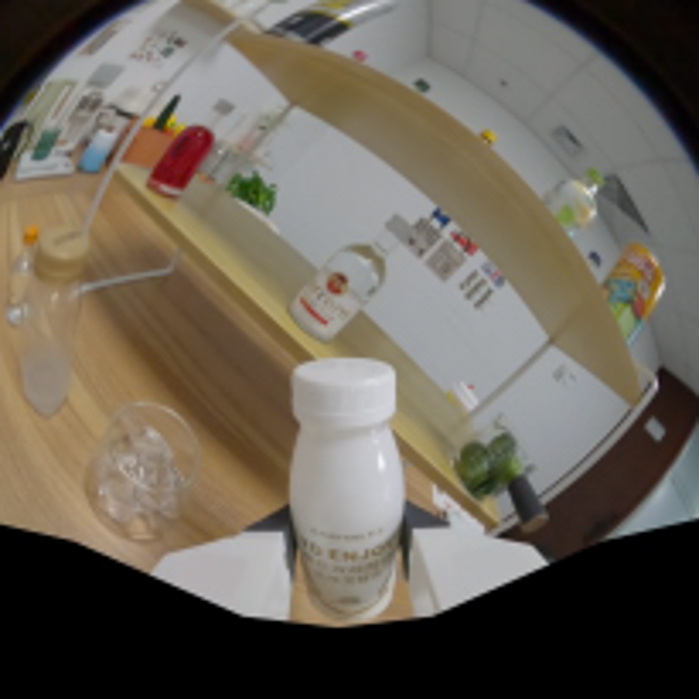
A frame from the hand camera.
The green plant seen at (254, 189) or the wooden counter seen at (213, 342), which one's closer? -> the wooden counter
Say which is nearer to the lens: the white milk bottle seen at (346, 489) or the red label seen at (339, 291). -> the white milk bottle
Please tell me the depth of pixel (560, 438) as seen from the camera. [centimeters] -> around 205.6 cm
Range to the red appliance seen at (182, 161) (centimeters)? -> around 17.6 cm
